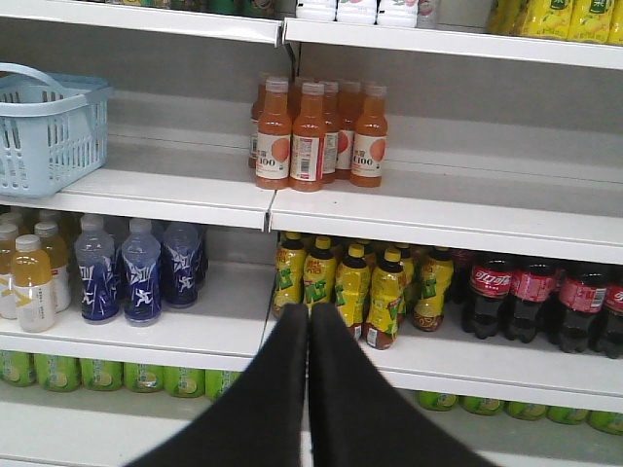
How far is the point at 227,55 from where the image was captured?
3.458 feet

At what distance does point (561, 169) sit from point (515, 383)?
0.49m

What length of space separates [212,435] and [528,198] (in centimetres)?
102.8

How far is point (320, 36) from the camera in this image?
2.255 ft

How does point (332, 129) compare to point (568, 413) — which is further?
point (568, 413)

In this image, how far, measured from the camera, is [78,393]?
3.702ft

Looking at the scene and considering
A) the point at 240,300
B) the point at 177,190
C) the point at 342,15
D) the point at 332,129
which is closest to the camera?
the point at 342,15

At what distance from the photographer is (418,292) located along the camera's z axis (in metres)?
1.03

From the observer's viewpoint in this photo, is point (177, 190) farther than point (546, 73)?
No

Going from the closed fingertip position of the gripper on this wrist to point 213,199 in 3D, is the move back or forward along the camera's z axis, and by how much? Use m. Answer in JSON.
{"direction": "forward", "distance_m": 0.712}

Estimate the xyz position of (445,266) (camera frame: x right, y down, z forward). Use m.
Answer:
(0.276, 0.095, 0.979)

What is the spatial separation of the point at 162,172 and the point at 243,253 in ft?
1.19

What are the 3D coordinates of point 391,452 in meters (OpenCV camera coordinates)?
(0.010, 0.029, 0.061)

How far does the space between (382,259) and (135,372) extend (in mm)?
638

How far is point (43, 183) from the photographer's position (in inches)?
29.76

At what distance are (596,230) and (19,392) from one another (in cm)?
125.2

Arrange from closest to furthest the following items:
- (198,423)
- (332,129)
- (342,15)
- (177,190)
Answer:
(198,423) → (342,15) → (177,190) → (332,129)

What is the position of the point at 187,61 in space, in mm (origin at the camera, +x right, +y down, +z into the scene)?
(-267, -346, 1061)

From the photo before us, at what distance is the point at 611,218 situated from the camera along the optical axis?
90.8cm

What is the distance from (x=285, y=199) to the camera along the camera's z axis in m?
0.86

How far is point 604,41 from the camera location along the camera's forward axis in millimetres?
762

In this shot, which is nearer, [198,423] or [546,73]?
[198,423]

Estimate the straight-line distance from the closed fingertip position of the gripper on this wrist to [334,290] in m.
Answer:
0.86

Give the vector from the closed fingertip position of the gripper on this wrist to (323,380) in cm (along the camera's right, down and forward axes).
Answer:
(0.2, -0.2, -3.5)

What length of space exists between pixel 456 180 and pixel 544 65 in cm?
29.4

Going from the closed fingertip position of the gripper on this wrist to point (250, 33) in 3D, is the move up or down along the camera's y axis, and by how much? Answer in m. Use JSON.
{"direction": "up", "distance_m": 0.298}

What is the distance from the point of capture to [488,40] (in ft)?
2.23
